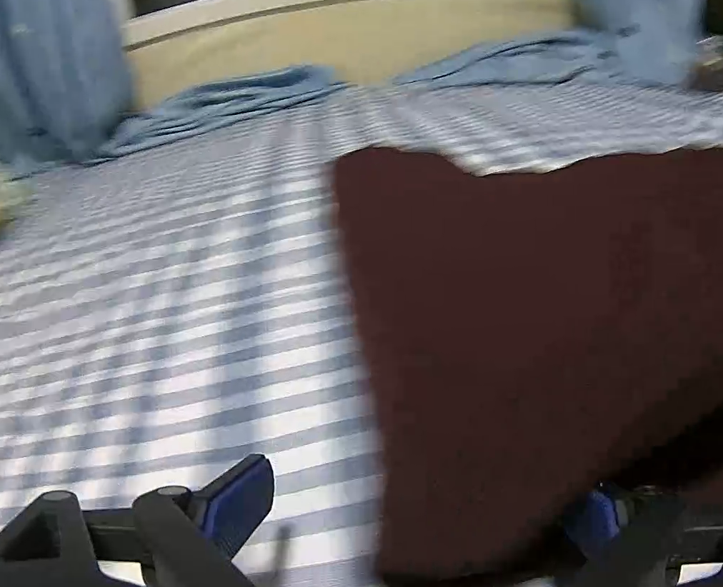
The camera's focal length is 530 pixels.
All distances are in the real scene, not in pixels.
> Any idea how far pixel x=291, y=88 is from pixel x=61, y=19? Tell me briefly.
Between pixel x=291, y=88 and pixel x=61, y=19, the distance is 0.549 metres.
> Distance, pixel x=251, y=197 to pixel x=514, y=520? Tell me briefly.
From pixel x=251, y=197 to pixel x=514, y=520 it is 0.473 metres.
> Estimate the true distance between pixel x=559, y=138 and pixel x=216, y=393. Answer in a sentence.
A string stretched from pixel x=559, y=138 to pixel x=216, y=393 would measure 0.517 metres.
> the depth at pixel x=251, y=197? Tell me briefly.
The camera's distance to pixel x=251, y=197 comes out to 0.545 metres.
